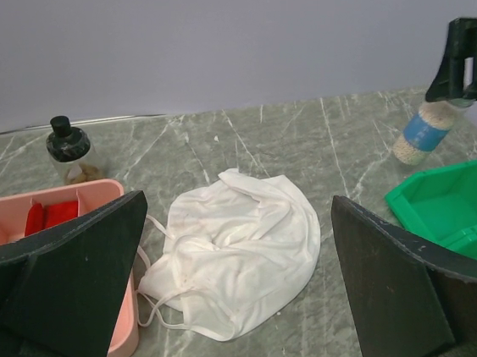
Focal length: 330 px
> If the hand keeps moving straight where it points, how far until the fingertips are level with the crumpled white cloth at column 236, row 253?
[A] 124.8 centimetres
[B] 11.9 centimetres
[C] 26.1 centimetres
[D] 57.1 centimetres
[B]
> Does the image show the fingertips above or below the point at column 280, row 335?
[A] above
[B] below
[A]
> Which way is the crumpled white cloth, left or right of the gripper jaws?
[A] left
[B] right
[A]
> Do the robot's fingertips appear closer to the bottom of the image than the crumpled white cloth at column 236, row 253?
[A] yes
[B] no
[B]
